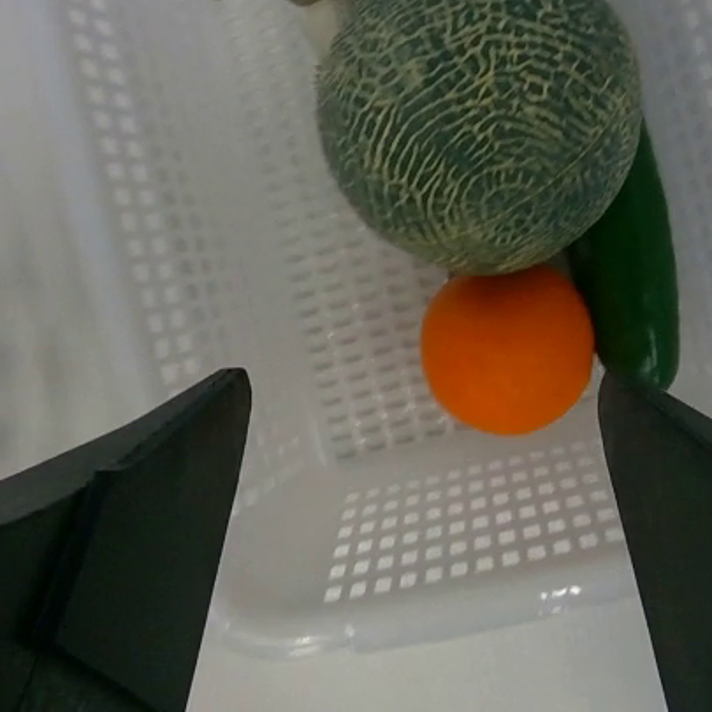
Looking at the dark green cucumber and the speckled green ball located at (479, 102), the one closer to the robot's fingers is the speckled green ball.
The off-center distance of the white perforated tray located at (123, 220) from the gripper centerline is 11.7 centimeters left.
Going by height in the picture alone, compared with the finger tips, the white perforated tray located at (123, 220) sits higher.
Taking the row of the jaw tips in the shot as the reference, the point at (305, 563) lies below it.
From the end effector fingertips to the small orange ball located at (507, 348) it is 12.3 centimeters.
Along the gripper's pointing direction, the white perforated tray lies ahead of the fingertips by 11.5 centimeters.
